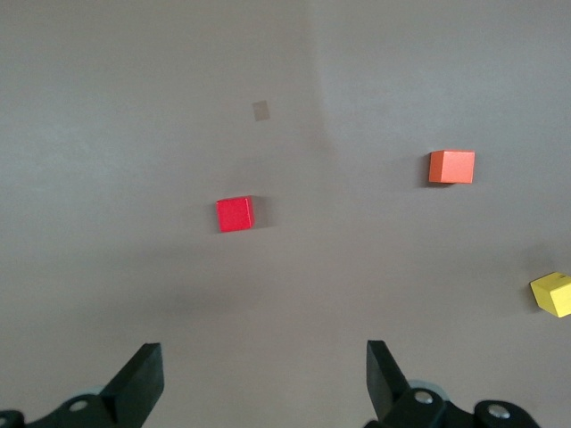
Seen from the wrist camera, the red block seen at <234, 215> is offset from the fingertips by three inches left.
Relative to the camera, the red block seen at <234, 215> sits at a depth of twenty-one inches.
